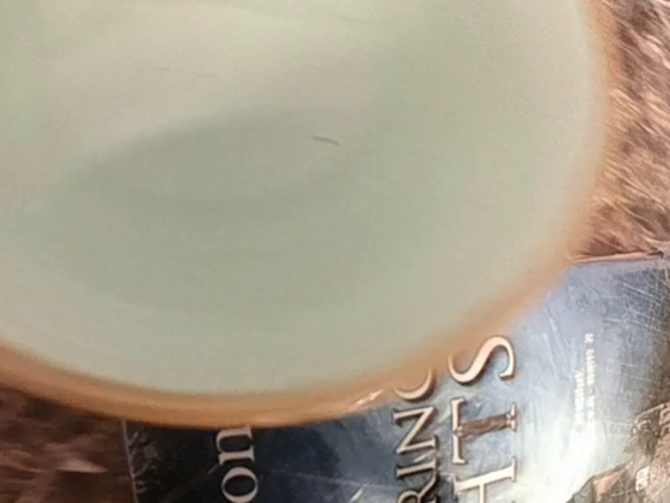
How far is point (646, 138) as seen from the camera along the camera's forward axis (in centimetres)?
16.2

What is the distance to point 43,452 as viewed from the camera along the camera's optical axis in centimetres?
8.8

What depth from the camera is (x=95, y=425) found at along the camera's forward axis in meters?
0.093

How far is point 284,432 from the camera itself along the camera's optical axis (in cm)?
8.6

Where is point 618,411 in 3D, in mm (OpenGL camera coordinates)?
(79, -42, -113)

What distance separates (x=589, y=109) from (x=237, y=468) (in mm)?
156

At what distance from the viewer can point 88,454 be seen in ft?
0.301

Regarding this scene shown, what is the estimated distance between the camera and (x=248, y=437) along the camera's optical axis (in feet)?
0.276

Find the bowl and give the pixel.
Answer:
(224, 140)

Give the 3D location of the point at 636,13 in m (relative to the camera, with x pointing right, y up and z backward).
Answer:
(0.138, 0.109, -0.175)

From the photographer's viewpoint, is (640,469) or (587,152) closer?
(640,469)

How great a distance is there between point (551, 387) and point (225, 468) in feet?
0.252

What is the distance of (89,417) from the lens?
0.306 feet

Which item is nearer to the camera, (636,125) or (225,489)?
(225,489)

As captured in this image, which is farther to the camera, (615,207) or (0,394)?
(615,207)

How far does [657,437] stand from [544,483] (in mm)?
50

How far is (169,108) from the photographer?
93 millimetres
